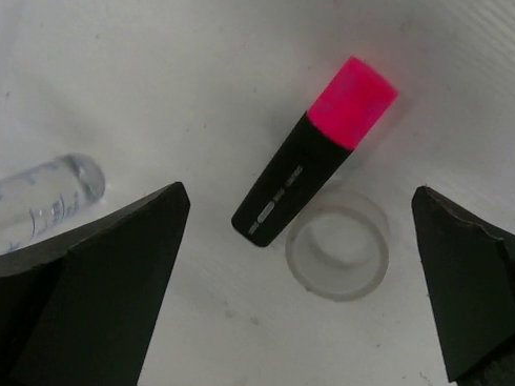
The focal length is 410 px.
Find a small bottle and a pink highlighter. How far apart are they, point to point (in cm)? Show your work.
Small bottle: at (23, 205), depth ≈ 18.5 cm
Pink highlighter: at (356, 96), depth ≈ 17.1 cm
Gap in the image plane ≈ 15.7 cm
Depth gap = 18.5 - 17.1 = 1.4 cm
Total distance = √(gap in the image plane² + depth gap²) = √(15.7² + 1.4²) = 15.8 cm
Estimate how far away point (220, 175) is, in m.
0.215
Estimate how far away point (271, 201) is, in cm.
19.7
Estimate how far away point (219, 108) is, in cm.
20.3
